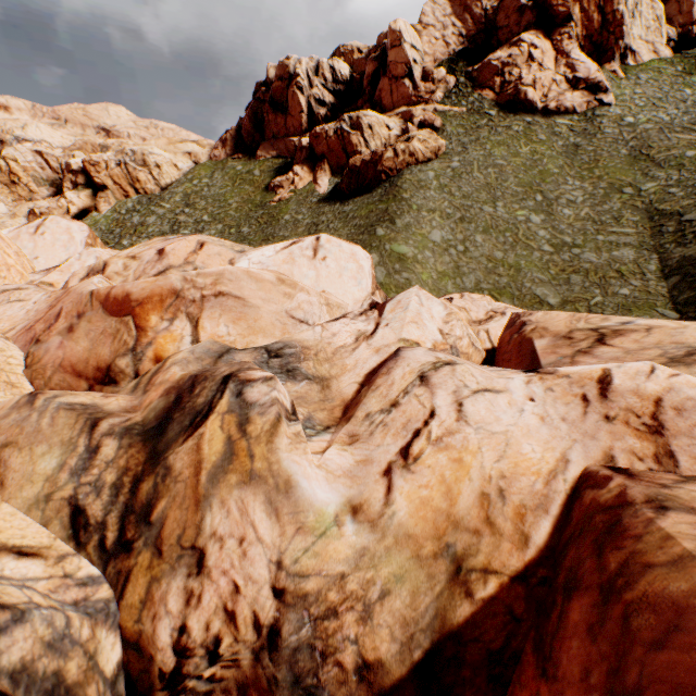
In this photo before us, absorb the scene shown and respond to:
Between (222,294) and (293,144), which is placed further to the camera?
(293,144)

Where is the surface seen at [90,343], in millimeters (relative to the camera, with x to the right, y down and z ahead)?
(-6449, -123, 8727)

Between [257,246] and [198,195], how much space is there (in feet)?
61.6

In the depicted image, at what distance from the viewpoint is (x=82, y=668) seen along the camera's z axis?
4508 millimetres

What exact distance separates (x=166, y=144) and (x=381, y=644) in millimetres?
68882

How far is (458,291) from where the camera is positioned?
2594 cm

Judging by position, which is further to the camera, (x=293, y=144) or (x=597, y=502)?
(x=293, y=144)

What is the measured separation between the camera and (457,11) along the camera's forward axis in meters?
46.0

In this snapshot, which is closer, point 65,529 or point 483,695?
point 483,695

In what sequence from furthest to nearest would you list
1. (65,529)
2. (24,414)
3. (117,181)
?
(117,181)
(24,414)
(65,529)

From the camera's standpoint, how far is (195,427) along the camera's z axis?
20.5 ft

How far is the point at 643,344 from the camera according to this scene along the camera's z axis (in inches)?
343

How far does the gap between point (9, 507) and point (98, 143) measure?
209 feet

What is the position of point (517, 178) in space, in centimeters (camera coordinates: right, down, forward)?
(1623, -1623, 3341)

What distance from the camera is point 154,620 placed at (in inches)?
203

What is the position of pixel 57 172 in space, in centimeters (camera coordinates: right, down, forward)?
(-4138, -2498, 4950)

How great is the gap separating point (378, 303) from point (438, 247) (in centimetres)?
1860

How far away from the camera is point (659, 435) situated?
5.85 m

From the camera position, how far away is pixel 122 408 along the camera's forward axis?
7.12 metres

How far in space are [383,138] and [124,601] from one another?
155ft

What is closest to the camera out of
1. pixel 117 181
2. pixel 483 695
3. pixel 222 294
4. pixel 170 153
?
pixel 483 695

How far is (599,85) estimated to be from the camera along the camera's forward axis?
3888cm

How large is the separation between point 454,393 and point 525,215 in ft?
96.3
